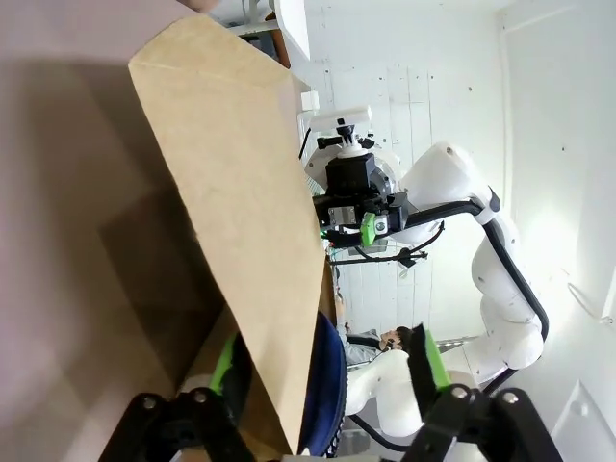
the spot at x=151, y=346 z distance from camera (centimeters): 19
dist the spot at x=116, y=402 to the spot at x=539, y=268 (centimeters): 319
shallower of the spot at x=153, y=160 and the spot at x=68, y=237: spot at x=68, y=237
